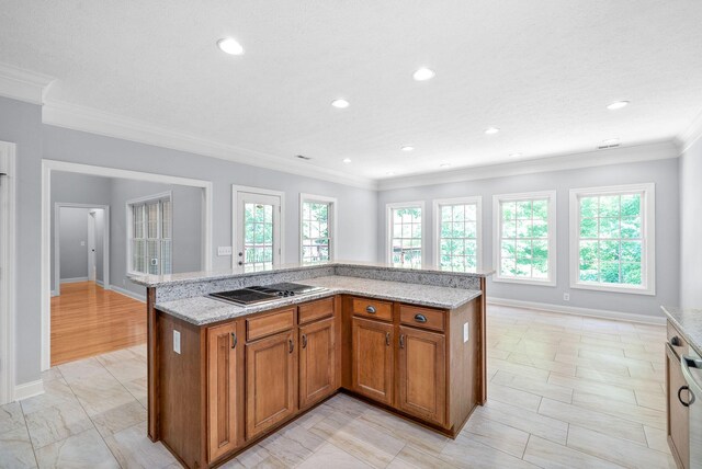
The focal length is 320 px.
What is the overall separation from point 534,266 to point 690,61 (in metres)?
3.94

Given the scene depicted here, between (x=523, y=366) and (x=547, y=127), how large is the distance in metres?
2.85

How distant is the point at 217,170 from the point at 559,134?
476 centimetres

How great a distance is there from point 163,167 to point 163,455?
11.0 ft

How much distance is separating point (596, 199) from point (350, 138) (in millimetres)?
4238

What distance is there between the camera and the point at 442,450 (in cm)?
204

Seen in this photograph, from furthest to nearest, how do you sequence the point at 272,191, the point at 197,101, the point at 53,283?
1. the point at 53,283
2. the point at 272,191
3. the point at 197,101

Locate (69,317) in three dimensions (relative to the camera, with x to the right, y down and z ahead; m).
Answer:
(-4.68, 1.38, 5.32)

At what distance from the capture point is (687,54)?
2.34m

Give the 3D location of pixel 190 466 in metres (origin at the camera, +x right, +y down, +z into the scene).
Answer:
(-0.94, 1.35, 1.87)

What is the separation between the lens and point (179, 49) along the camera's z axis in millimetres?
2309

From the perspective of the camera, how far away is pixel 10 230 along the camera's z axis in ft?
8.77

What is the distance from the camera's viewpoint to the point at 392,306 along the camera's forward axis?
237 cm

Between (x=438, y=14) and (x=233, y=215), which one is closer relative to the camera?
(x=438, y=14)

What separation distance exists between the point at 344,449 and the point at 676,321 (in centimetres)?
203

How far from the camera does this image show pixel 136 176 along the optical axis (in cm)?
389

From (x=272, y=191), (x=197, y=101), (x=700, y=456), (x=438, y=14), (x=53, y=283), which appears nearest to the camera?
(x=700, y=456)

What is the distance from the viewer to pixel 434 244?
696cm

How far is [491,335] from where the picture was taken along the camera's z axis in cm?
428

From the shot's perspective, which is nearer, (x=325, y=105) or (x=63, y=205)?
(x=325, y=105)

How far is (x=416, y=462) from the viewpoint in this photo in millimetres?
1926

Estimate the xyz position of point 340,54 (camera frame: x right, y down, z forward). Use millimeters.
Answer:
(-77, -1334, 2365)

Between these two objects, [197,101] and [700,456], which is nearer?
[700,456]
